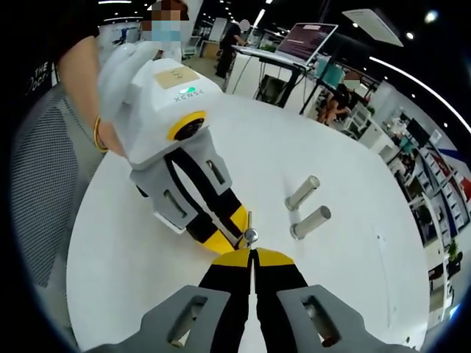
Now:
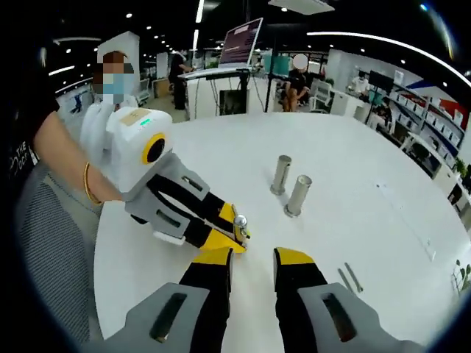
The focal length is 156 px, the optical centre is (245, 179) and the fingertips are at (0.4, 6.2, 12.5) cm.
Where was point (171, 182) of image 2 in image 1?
[192, 161]
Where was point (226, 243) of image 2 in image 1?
[227, 249]
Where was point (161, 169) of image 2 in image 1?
[187, 144]
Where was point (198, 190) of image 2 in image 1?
[219, 181]
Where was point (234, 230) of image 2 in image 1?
[240, 239]
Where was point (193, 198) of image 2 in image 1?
[210, 188]
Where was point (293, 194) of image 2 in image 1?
[307, 219]
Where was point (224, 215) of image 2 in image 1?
[235, 218]
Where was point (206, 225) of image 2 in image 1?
[213, 224]
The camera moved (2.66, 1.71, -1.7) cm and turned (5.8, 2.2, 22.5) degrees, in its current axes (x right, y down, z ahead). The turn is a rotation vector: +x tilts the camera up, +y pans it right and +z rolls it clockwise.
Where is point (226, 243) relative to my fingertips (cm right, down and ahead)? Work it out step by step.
Match in image 1: (227, 249)
Lens distortion: small
Without the rotation = (227, 249) rotated by (-5.8, -2.2, -22.5) degrees = (253, 272)
Parallax in y = 272 - 243 = 29 px
Pixels from centre = 272 - 179 = 93 px
Depth = (focal length * move down - pixels from centre * move ahead) / parallax = (156 * 1.71 - 93 * (-1.7)) / 29 = (266.76 - (-158.1)) / 29 = 424.86 / 29 = 14.7 cm
Right of the camera: about -1.9 cm
Down from the camera: about 6.4 cm
From the fingertips = (right, down, depth) - fingertips = (-1.9, 6.4, 14.7) - (0.4, 6.2, 12.5) = (-2.3, 0.2, 2.2) cm
If I closed now, would that point be between the fingertips? no
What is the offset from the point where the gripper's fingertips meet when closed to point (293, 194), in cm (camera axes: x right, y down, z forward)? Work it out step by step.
Match in image 1: (307, 219)
Lens distortion: too large to triangulate
Estimated depth: about 20.0 cm
Right of the camera: about 6.5 cm
Down from the camera: about 1.9 cm
From the fingertips = (right, down, depth) - fingertips = (6.5, 1.9, 20.0) - (0.4, 6.2, 12.5) = (6.1, -4.3, 7.5) cm
If I closed now, would that point be between the fingertips? no
